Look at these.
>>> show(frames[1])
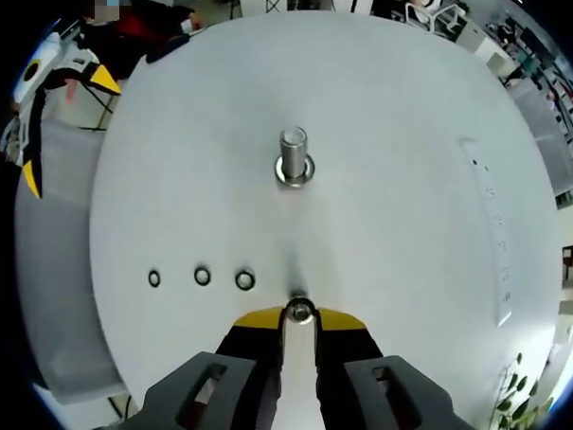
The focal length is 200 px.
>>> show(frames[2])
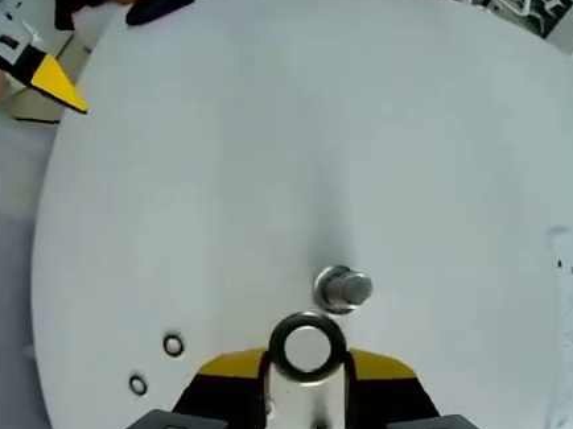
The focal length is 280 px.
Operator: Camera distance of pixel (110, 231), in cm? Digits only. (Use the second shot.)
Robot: 21.4
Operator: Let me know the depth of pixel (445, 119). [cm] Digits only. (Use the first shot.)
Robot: 20.6
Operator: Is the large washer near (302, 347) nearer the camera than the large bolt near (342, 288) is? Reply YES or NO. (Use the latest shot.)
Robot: NO.
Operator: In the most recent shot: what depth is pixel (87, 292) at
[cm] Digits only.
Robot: 19.8
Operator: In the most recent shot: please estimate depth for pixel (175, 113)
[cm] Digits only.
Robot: 24.7
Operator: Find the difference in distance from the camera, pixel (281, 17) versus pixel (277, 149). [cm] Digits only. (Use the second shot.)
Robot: 5.8
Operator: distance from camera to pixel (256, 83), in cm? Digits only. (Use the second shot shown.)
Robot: 25.5
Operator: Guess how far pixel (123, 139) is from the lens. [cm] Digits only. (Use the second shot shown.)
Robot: 24.1
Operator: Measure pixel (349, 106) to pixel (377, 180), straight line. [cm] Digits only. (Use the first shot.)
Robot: 10.0
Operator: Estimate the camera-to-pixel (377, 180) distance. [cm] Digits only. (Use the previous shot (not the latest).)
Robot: 18.7
